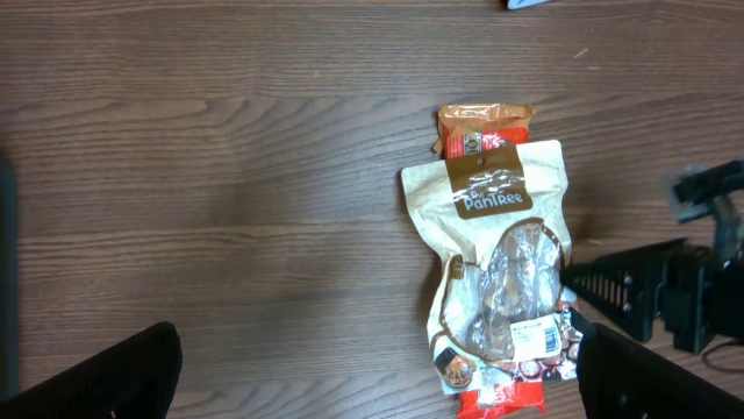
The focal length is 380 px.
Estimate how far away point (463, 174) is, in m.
0.366
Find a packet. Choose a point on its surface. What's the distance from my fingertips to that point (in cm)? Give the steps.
Where the fingertips would meet: pixel (370, 344), depth ≈ 9.5 cm
Packet: pixel (484, 198), depth ≈ 35.7 cm
Forward = object depth − fingertip depth = 35.7 − 9.5 = 26.2 cm
Right of the fingertips ≈ 10.5 cm
Down from the fingertips ≈ -4.6 cm
Total distance = √(forward² + right² + down²) = √(26.2² + 10.5² + (-4.6)²) = 28.6 cm
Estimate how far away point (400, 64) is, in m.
0.386
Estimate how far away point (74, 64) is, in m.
0.350
